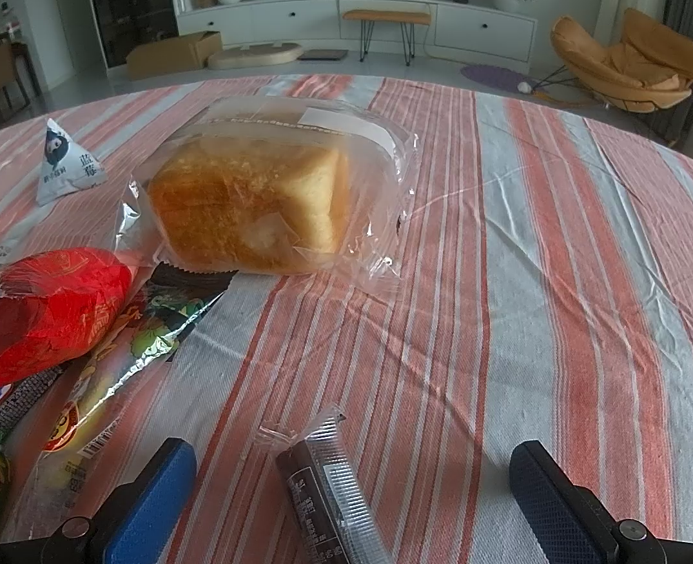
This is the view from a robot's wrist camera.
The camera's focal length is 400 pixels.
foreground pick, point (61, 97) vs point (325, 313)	point (325, 313)
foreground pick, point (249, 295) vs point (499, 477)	point (499, 477)
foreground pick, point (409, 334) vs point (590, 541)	point (590, 541)
